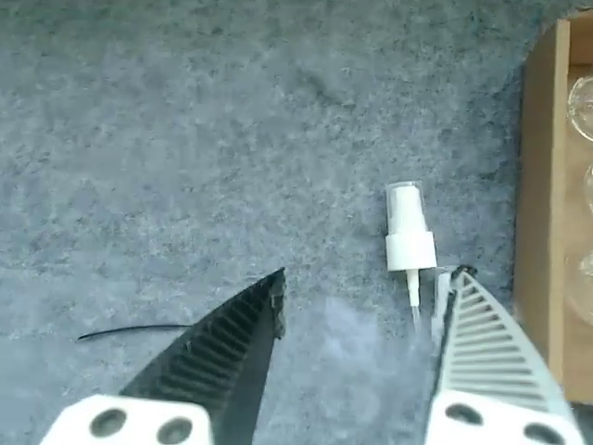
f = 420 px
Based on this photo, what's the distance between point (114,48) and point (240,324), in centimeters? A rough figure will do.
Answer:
They're about 20 cm apart.
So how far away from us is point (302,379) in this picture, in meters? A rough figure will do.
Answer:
Roughly 0.21 m.
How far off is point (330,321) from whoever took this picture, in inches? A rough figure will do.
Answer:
About 8 in from the camera.
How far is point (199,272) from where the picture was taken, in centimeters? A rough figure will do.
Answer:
I'd estimate 22 cm.
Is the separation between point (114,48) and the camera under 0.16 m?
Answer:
no
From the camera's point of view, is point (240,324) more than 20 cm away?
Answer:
no
